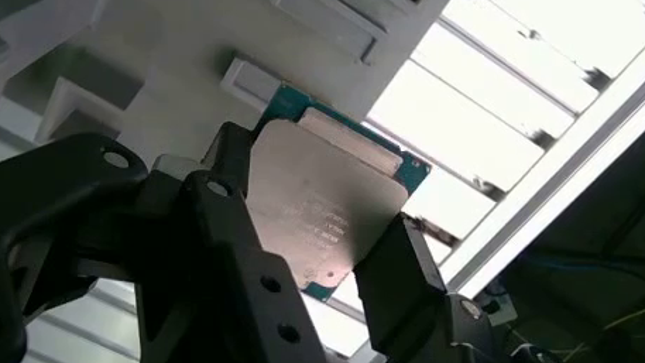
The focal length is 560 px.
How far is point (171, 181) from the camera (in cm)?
11.5
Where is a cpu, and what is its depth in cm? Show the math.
Position in the image: (326, 213)
Endpoints: (253, 141), (377, 238)
Size in the image = √((377 - 253)² + (238 - 141)²) = 157 px
Physical size ≈ 4.2 cm
Distance from the camera = focal length × physical size / size in the image = 560 × 4.2 / 157 = 15.0 cm
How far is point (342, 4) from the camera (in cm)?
25.9
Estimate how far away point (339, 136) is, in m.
0.136
